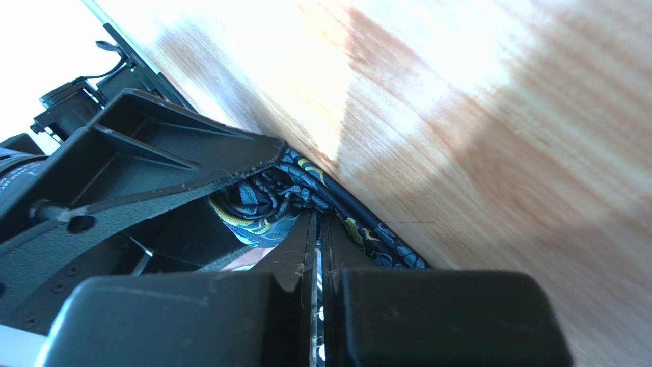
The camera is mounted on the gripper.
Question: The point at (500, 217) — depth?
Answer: Approximately 5.9 centimeters.

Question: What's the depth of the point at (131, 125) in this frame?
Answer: Approximately 15.6 centimeters.

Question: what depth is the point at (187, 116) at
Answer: Approximately 14.8 centimeters.

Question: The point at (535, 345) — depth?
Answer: Approximately 3.0 centimeters.

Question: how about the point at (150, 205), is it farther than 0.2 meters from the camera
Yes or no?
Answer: No.

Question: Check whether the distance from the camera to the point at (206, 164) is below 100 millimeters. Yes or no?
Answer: No.

